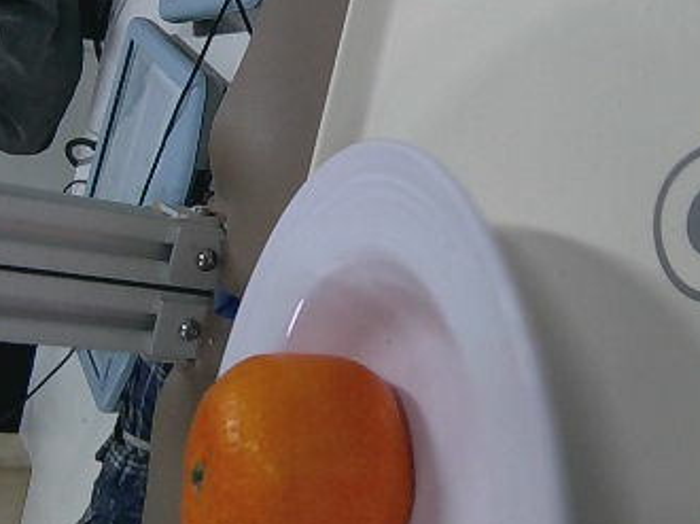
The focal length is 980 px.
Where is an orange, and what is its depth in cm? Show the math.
Location: (300, 482)
Edges: (187, 476), (412, 476)
Apparent span = 412 - 187 = 225 px
Actual span ≈ 5.9 cm
Depth = focal length * actual span / apparent span = 980 * 5.9 / 225 = 25.7 cm
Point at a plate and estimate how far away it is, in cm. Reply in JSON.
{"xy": [380, 270], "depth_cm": 27.3}
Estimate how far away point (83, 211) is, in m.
0.412
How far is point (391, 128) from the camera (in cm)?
33.7
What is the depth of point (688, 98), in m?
0.226
